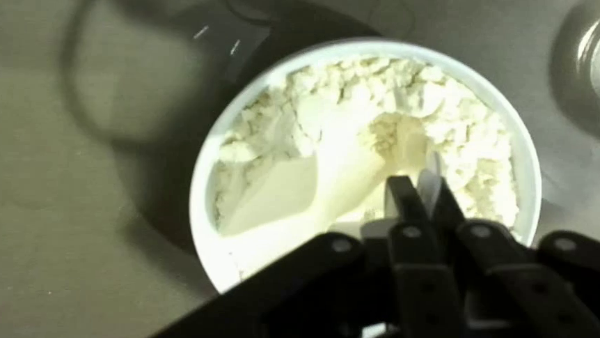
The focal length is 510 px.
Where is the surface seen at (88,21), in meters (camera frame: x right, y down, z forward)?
(-0.110, -0.077, 0.272)

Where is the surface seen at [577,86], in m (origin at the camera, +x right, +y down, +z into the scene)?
(0.158, -0.047, 0.281)

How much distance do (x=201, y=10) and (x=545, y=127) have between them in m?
0.20

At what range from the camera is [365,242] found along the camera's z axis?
0.428 ft

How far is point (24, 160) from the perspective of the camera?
30.1cm

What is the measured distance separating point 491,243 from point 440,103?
0.11 m

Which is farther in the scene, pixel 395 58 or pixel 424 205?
pixel 395 58

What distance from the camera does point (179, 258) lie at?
0.32 m

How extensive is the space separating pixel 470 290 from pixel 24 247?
0.955 feet

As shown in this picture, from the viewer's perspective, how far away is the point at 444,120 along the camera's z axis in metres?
0.22

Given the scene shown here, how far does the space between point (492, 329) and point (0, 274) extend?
1.062 feet

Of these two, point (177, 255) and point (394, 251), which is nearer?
point (394, 251)

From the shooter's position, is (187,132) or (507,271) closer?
(507,271)

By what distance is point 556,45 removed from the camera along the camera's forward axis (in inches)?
10.77

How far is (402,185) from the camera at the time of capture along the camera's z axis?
15.8 centimetres

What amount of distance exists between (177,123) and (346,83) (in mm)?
115

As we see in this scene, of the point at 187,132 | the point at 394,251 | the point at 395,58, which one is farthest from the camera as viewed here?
the point at 187,132

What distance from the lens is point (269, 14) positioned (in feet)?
0.88

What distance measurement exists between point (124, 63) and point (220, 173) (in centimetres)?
9.9

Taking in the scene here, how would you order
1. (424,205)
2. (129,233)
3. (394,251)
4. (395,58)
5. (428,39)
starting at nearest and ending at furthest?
(394,251) < (424,205) < (395,58) < (428,39) < (129,233)

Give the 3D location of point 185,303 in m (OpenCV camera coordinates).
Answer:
(-0.074, 0.087, 0.336)

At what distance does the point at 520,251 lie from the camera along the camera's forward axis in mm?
118

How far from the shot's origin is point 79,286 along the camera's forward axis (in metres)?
0.33
